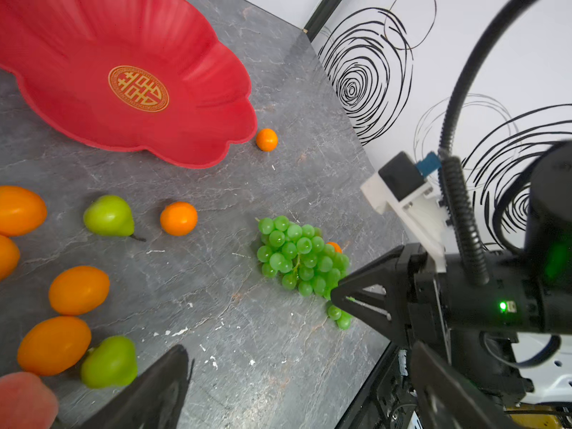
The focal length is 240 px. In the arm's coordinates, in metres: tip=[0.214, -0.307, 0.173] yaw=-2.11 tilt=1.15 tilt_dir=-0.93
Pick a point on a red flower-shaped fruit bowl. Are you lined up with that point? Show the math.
Red flower-shaped fruit bowl: pixel (125, 70)
Going straight down, the gripper lands at: (172, 366)
Offset right in the image ≈ -0.121 m
Offset up in the image ≈ 0.278 m
Image right, in the arm's axes = (cos(yaw), sin(yaw)) = (cos(-2.11), sin(-2.11)) = (-0.513, -0.858)
Image up, in the arm's axes = (-sin(yaw), cos(yaw)) = (0.858, -0.513)
Move = offset right × image right + offset up × image up = -0.121 × (-0.513, -0.858) + 0.278 × (0.858, -0.513) = (0.301, -0.039) m
New position = tip + move = (0.214, -0.307) + (0.301, -0.039) = (0.515, -0.346) m
Length of the move = √(0.301² + (-0.039)²) = 0.304 m
Lined up (within 0.02 m)? 0.304 ≥ 0.02, so no
